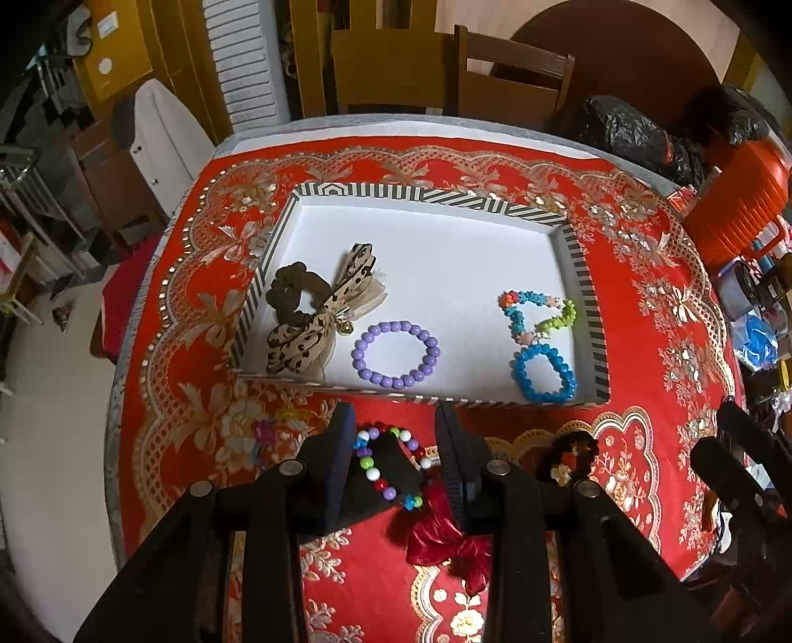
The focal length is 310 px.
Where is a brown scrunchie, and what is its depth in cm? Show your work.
Pixel: (292, 280)
Opposite edges: (276, 317), (311, 272)
Size in pixels = sqrt((311 - 276)^2 + (317 - 272)^2) = 57 px
Actual size ≈ 5.2 cm
Depth = focal length * actual size / size in pixels = 310 * 5.2 / 57 = 28.3 cm
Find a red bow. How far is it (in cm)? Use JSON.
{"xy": [435, 541], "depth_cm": 18.4}
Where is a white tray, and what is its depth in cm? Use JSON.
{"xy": [446, 251], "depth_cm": 31.8}
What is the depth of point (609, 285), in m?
0.32
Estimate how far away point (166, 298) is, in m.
0.28
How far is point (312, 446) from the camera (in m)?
0.09
